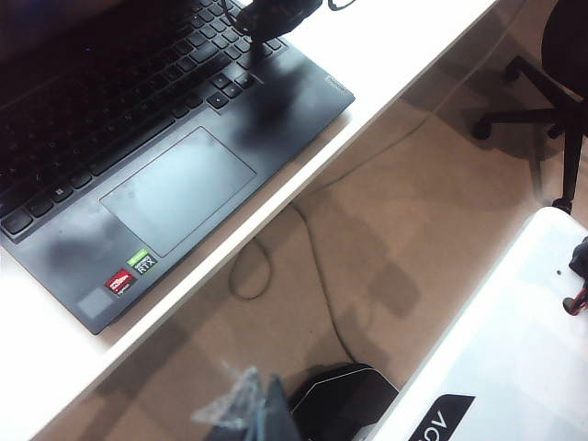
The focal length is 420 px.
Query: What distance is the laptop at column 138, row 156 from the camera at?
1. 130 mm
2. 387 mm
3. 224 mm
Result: 2.
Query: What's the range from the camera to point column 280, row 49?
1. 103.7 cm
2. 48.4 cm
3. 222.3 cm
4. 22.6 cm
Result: 2.
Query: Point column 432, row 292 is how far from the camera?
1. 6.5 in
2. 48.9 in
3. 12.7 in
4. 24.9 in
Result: 2.
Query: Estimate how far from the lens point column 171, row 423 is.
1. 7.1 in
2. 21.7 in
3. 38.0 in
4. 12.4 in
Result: 3.
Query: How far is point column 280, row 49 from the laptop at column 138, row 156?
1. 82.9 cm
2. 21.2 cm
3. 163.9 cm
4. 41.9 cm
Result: 2.
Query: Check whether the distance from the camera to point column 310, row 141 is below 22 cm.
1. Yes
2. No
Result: 2.
